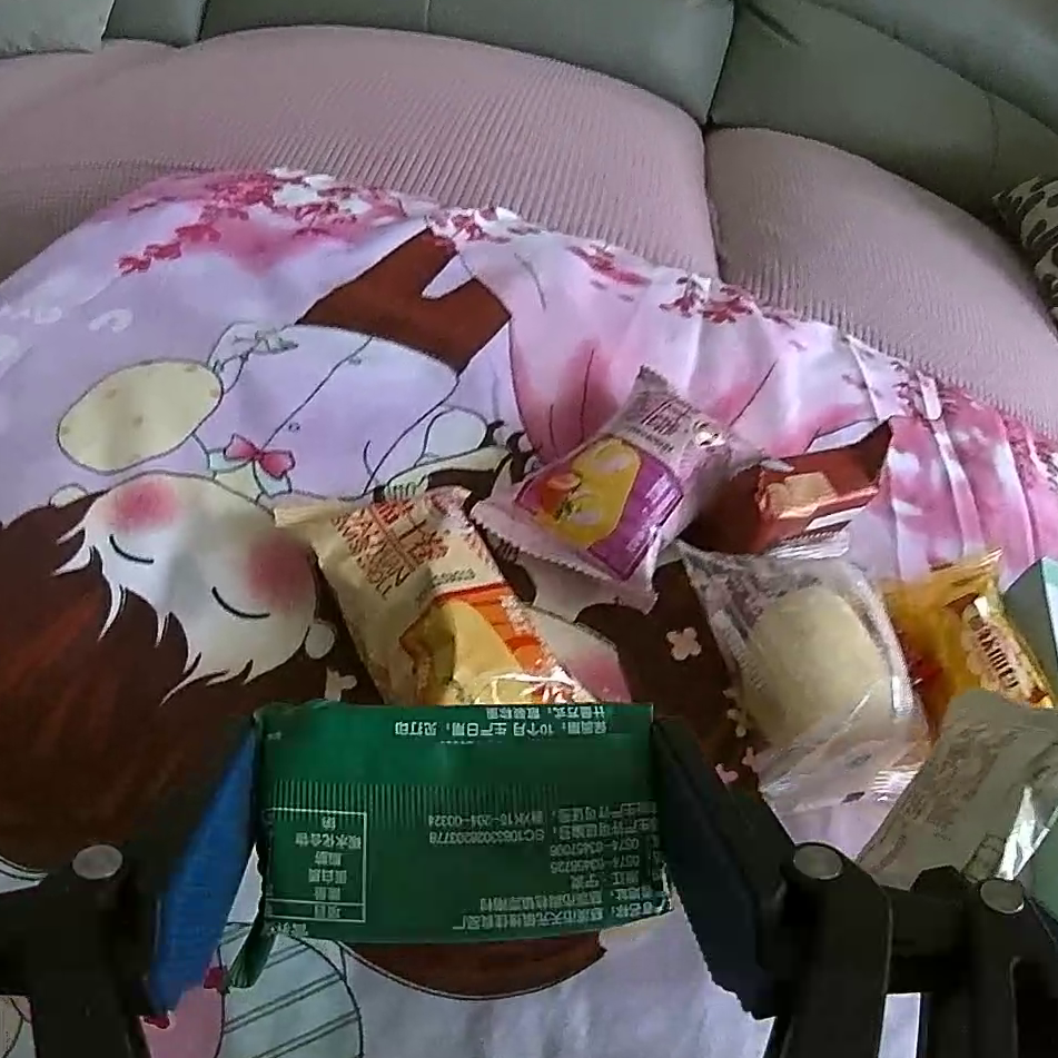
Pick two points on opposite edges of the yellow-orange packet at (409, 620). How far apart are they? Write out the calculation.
Physical size ≈ 4.6 cm
Edge pixels: (359, 652), (497, 567)
Apparent size = √((497 − 359)² + (652 − 567)²) = 162 px
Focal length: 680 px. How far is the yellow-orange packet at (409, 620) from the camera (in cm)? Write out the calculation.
Depth = focal length × physical size ÷ apparent size = 680 × 4.6 ÷ 162 = 19.3 cm
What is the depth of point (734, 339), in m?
0.33
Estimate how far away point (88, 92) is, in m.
0.55
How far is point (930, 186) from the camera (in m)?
0.66
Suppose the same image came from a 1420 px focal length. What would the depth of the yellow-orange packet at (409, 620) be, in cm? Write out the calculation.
Depth = focal length × physical size ÷ apparent size = 1420 × 4.6 ÷ 162 = 40.3 cm
